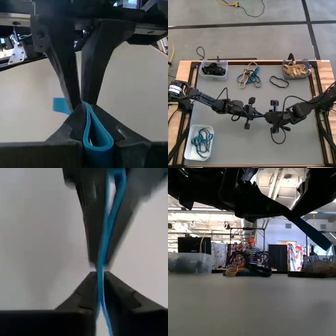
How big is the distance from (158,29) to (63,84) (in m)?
0.093

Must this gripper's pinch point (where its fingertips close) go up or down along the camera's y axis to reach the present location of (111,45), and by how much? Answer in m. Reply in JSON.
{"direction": "up", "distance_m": 0.050}

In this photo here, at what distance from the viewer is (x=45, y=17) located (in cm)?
10.1

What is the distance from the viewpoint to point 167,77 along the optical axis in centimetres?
34.8

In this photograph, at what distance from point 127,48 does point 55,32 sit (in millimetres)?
418

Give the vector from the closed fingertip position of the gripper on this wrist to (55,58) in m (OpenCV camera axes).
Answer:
(-0.024, -0.039, 0.003)

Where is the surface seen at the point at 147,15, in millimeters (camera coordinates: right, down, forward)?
(51, -55, 125)

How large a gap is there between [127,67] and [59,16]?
323mm

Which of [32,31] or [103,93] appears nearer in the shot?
[32,31]

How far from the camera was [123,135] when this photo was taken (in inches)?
2.50

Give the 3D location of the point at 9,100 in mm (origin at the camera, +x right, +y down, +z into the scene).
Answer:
(-176, 40, 345)

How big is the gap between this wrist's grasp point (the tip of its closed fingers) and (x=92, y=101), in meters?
0.014

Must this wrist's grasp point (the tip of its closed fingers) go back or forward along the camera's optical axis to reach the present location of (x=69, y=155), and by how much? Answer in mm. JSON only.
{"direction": "back", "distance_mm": 75}

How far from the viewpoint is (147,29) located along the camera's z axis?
135mm

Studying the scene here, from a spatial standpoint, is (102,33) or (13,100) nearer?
(102,33)

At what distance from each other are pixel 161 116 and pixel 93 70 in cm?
20.6

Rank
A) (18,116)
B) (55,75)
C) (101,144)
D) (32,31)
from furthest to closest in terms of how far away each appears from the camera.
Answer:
1. (55,75)
2. (18,116)
3. (32,31)
4. (101,144)

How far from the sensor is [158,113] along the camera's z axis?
0.896 ft

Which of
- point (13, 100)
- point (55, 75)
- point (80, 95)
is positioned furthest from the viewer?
point (55, 75)

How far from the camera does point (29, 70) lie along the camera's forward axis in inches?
17.54

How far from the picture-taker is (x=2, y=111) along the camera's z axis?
0.320 m

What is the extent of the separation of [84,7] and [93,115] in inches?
3.10

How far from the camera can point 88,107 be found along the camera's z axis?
0.099 metres

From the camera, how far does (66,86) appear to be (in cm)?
11.3

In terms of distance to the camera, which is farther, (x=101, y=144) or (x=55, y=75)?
(x=55, y=75)

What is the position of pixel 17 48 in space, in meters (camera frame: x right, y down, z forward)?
(-0.248, -0.132, 0.551)

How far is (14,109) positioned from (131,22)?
29.7 centimetres
